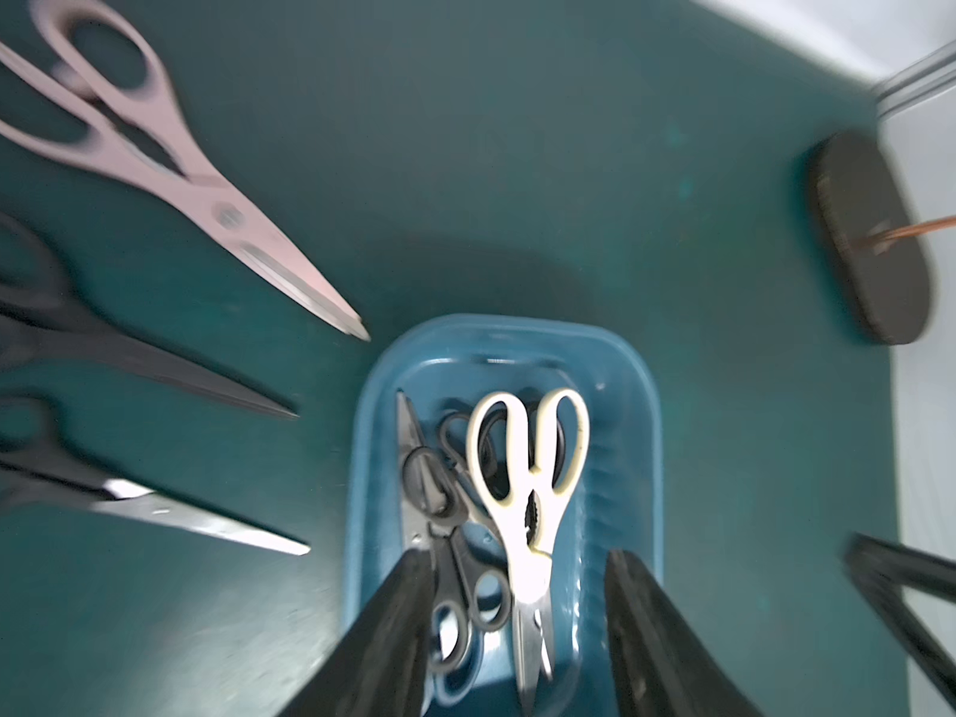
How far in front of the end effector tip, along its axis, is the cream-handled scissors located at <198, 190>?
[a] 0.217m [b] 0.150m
b
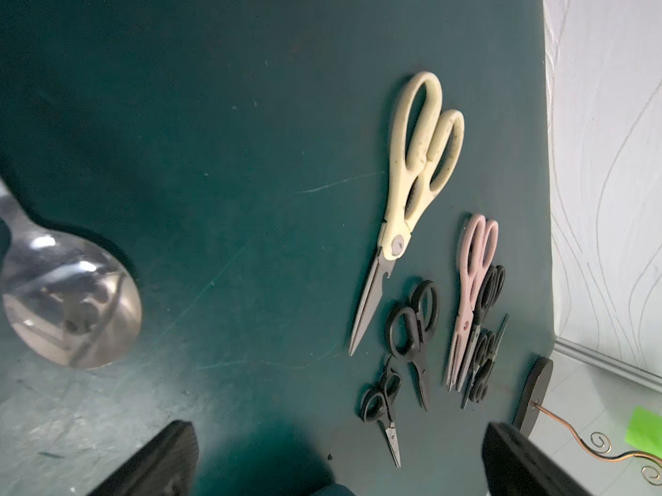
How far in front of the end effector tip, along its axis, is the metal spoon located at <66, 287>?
0.032m
